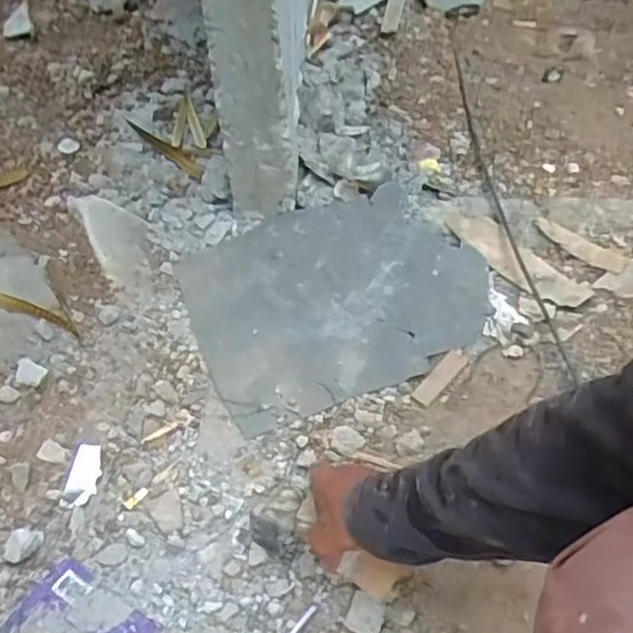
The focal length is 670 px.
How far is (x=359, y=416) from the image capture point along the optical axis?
2.645 ft

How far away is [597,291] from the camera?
3.008 feet

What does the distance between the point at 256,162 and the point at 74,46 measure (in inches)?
22.80

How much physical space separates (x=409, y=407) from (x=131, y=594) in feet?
1.207

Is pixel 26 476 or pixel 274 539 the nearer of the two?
pixel 274 539

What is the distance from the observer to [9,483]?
29.40 inches

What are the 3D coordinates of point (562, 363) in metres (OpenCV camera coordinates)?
(0.305, 0.059, 0.836)

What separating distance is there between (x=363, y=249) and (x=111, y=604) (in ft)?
1.798

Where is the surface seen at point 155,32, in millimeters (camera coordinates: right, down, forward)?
(-307, -542, 1285)

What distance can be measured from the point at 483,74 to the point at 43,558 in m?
1.048

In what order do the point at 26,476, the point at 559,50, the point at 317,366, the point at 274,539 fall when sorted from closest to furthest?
the point at 274,539 < the point at 26,476 < the point at 317,366 < the point at 559,50

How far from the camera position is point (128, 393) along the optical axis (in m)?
0.838

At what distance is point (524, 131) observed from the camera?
113.5cm

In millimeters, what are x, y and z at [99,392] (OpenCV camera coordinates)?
(-270, 94, 835)

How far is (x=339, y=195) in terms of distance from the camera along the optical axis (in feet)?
3.335

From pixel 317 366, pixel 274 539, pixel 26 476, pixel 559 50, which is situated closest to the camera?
pixel 274 539

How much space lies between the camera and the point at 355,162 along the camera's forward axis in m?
1.029

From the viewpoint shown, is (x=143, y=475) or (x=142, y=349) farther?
(x=142, y=349)

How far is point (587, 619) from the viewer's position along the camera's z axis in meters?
0.247

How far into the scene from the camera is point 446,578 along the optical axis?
0.668 metres

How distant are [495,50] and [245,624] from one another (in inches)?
42.63

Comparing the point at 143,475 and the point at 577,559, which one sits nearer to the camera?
the point at 577,559

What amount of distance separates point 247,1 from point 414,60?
0.562 m
